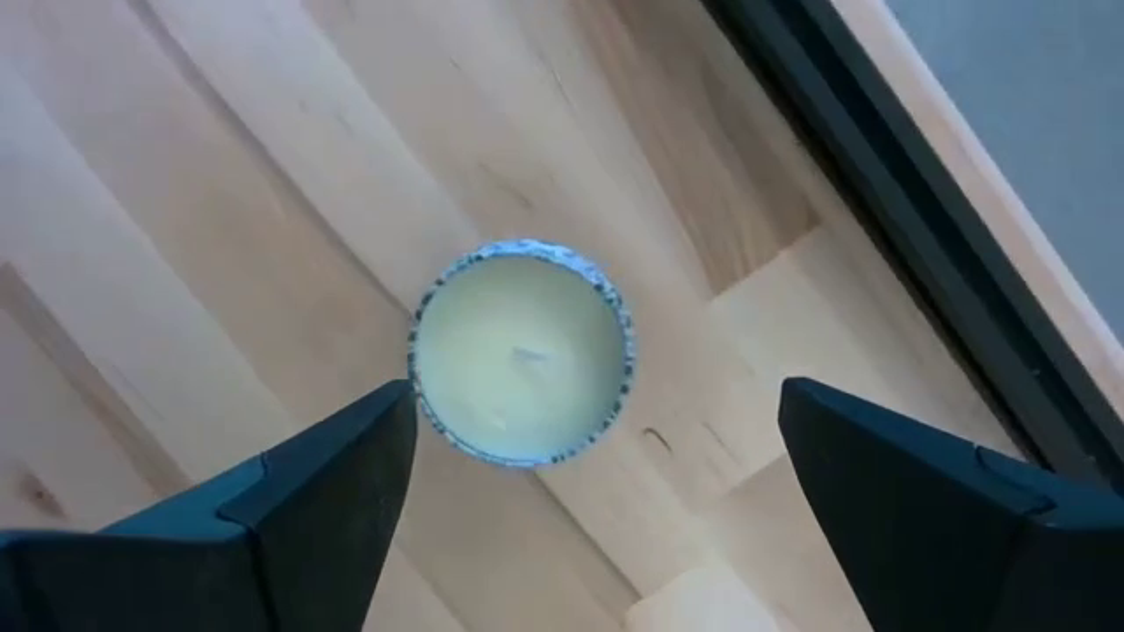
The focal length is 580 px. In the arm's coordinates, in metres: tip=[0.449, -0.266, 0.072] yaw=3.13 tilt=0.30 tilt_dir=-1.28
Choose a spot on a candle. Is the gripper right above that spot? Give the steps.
Candle: at (518, 353)
Going straight down, the gripper lands at: (612, 374)
Offset right in the image ≈ -0.025 m
Offset up in the image ≈ 0.005 m
Image right, in the arm's axes = (cos(yaw), sin(yaw)) = (cos(3.13), sin(3.13)) = (-1.000, 0.012)
Image up, in the arm's axes = (-sin(yaw), cos(yaw)) = (-0.012, -1.000)
Move = offset right × image right + offset up × image up = -0.025 × (-1.000, 0.012) + 0.005 × (-0.012, -1.000) = (0.025, -0.005) m
Goal = tip + move = (0.449, -0.266) + (0.025, -0.005) = (0.474, -0.271) m
Length of the move = √(0.025² + (-0.005)²) = 0.025 m
Lined up (within 0.02 m)? 0.025 ≥ 0.02, so no
